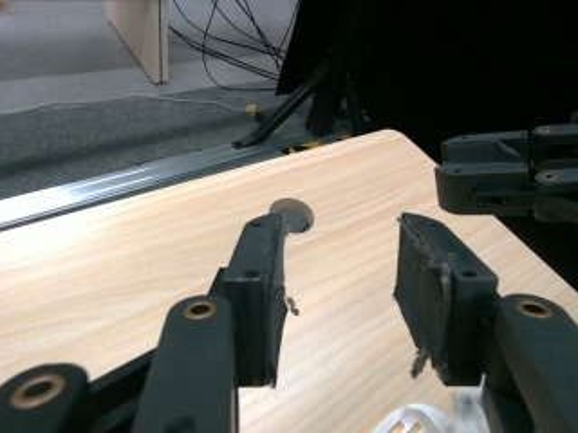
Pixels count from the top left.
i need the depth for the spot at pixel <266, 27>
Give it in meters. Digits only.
2.02
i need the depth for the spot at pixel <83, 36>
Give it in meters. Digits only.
1.65
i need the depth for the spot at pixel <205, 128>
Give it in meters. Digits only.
1.45
